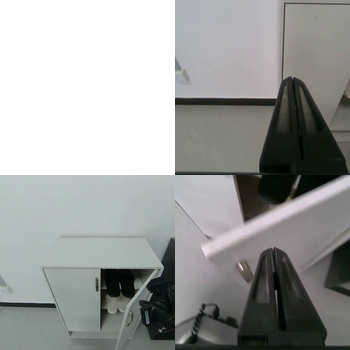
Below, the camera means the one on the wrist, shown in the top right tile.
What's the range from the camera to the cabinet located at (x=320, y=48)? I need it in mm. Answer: About 462 mm
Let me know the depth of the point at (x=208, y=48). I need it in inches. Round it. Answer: About 33 in
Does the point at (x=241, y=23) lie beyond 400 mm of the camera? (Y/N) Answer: Y
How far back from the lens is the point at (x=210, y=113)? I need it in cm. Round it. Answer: About 108 cm
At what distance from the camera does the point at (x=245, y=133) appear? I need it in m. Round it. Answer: About 0.98 m
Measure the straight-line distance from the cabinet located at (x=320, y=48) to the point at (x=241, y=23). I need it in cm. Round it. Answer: About 40 cm
